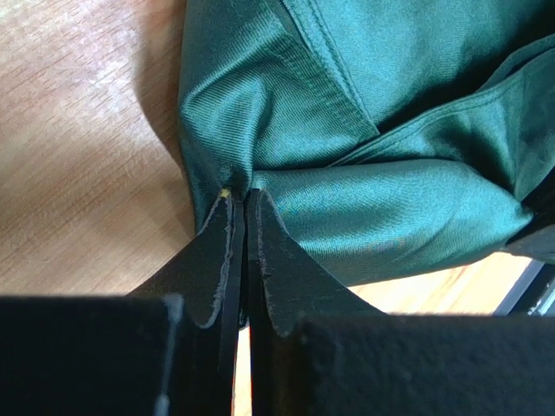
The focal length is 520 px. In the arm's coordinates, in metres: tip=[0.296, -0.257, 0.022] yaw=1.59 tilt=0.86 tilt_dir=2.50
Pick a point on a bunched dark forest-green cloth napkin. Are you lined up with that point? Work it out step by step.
Bunched dark forest-green cloth napkin: pixel (402, 14)
Spot straight below the gripper: (222, 190)
Error right in the picture: about 0.078 m
Error up in the picture: about 0.055 m
Picture right, in the arm's axes = (cos(yaw), sin(yaw)) = (cos(1.59), sin(1.59)) = (-0.019, 1.000)
Picture up, in the arm's axes = (-sin(yaw), cos(yaw)) = (-1.000, -0.019)
Move = error right * picture right + error up * picture up = 0.078 * (-0.019, 1.000) + 0.055 * (-1.000, -0.019) = (-0.056, 0.077) m
New position = tip + move = (0.296, -0.257) + (-0.056, 0.077) = (0.240, -0.180) m
Length of the move = sqrt((-0.056)^2 + 0.077^2) = 0.095 m
Lined up (within 0.02 m)? 0.095 >= 0.02, so no
